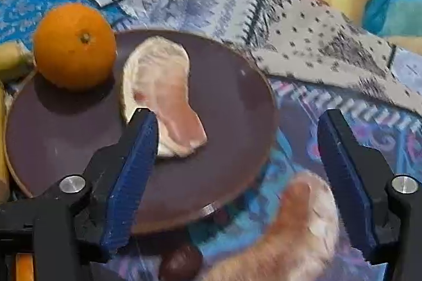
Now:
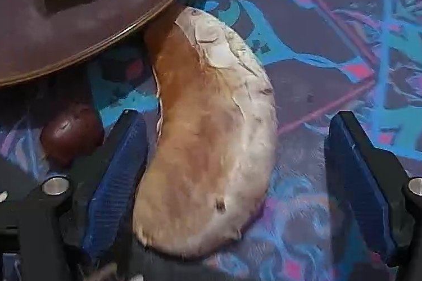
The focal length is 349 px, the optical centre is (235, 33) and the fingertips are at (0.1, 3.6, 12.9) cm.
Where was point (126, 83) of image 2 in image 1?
[214, 225]
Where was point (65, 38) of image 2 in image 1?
[166, 194]
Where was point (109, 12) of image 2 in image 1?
[200, 175]
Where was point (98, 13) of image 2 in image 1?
[190, 176]
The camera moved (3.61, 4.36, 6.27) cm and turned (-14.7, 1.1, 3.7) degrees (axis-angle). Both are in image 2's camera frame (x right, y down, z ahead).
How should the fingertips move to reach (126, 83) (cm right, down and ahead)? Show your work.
In image 1: (214, 225)
Lens distortion: large, but it mostly cancels out here
With the camera's turn undone = (214, 225) rotated by (14.7, -1.1, -3.7) degrees = (218, 122)
Shift in x = 218 - 126 = 92 px
Pixels from centre = 218 - 235 = -17 px
Depth = (focal length * move right - pixels from centre * move ahead) / shift = (349 * 3.61 - (-17) * 6.27) / 92 = (1259.89 - (-106.59)) / 92 = 1366.48 / 92 = 14.9 cm
Right of the camera ~ -4.9 cm
Down from the camera ~ 2.2 cm
From the fingertips = (right, down, depth) - fingertips = (-4.9, 2.2, 14.9) - (0.1, 3.6, 12.9) = (-5.0, -1.4, 2.0) cm
Is that point where the fingertips would close? no
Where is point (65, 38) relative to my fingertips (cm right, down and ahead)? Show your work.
In image 1: (166, 194)
Lens distortion: too large to triangulate
Depth by eye ~ 14.3 cm
Right of the camera ~ -7.6 cm
Down from the camera ~ 0.2 cm
From the fingertips = (right, down, depth) - fingertips = (-7.6, 0.2, 14.3) - (0.1, 3.6, 12.9) = (-7.7, -3.4, 1.4) cm
Is that point where the fingertips would close? no
